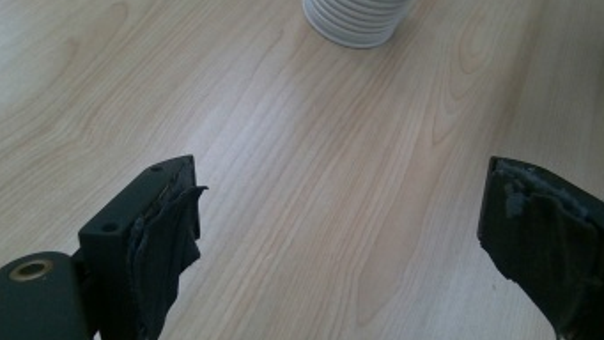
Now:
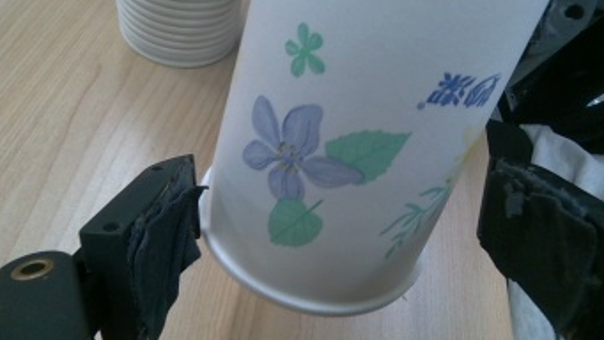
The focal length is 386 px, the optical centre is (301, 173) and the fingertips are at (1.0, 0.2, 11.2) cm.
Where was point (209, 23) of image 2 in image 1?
[381, 13]
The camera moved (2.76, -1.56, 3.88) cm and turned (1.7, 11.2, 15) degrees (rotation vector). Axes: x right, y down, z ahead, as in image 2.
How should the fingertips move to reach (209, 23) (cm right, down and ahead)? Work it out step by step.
Match in image 1: (381, 13)
Lens distortion: small
Without the rotation = (381, 13) rotated by (-1.7, -11.2, -15) degrees = (263, 23)
Shift in x = 263 - 209 = 54 px
Pixels from centre = 263 - 301 = -38 px
Depth = (focal length × move right - pixels from centre × move ahead) / shift = (386 × 2.76 - (-38) × 3.88) / 54 = (1065.36 - (-147.44)) / 54 = 1212.8 / 54 = 22.5 cm
Right of the camera = (x - centre x) × depth / focal length = (209 - 301) × 22.5 / 386 = -5.4 cm
Down from the camera = (y - centre y) × depth / focal length = (23 - 173) × 22.5 / 386 = -8.7 cm
Offset = (right, down, depth) - fingertips = (-5.4, -8.7, 22.5) - (1.0, 0.2, 11.2) = (-6.4, -8.9, 11.3) cm
Would the fingertips close on that exact spot? no
